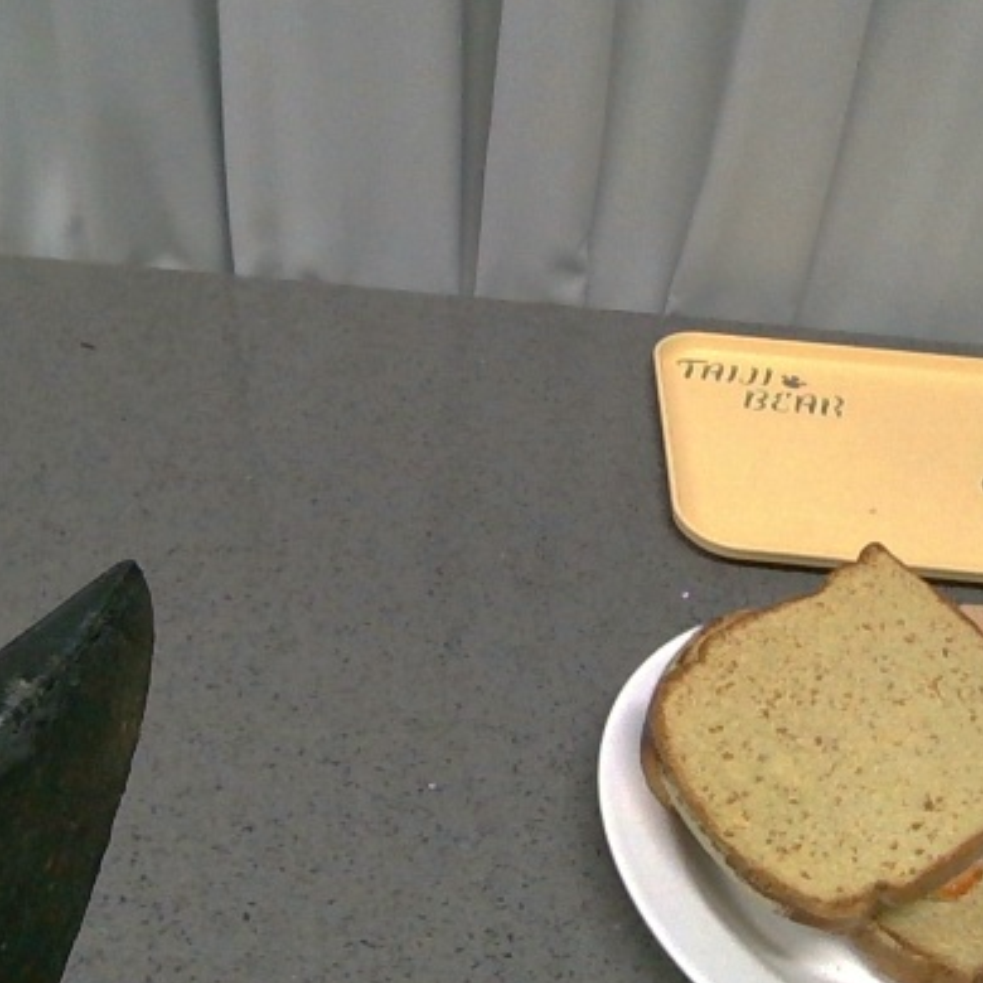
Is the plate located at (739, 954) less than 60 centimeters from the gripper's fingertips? yes
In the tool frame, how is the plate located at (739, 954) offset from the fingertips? right by 7.7 centimeters / down by 24.7 centimeters / forward by 11.4 centimeters
